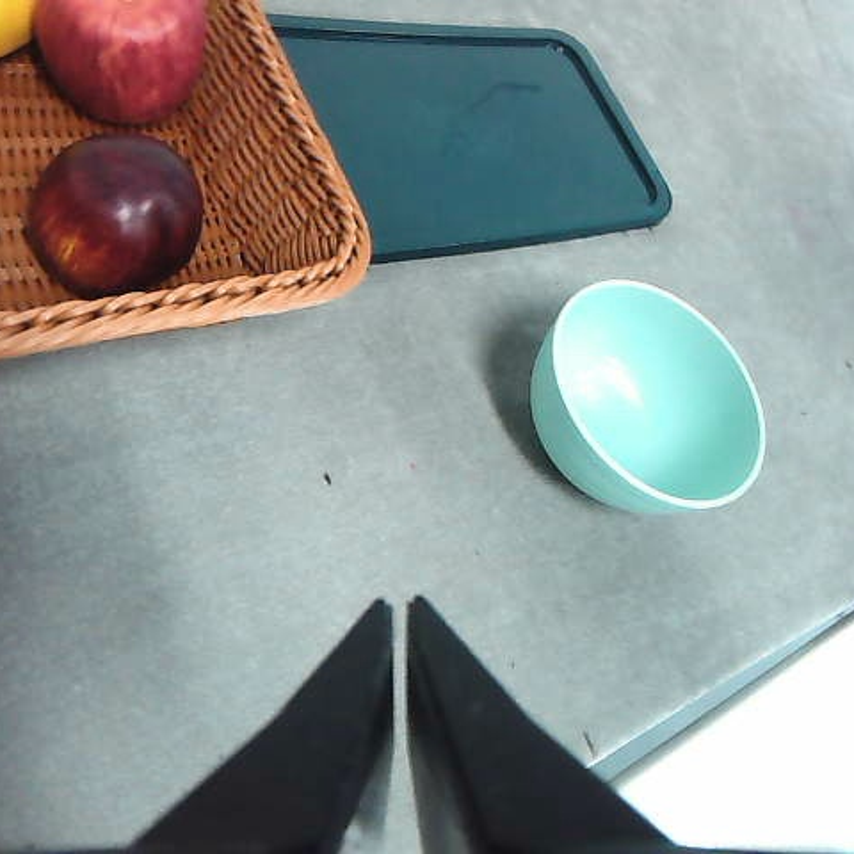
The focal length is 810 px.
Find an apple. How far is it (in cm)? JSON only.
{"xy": [123, 54], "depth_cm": 32.6}
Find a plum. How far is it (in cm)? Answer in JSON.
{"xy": [116, 214], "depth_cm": 29.2}
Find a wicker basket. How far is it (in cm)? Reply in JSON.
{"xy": [285, 178], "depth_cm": 35.7}
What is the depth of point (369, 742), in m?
0.092
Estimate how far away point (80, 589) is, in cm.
29.4
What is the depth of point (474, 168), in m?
0.479
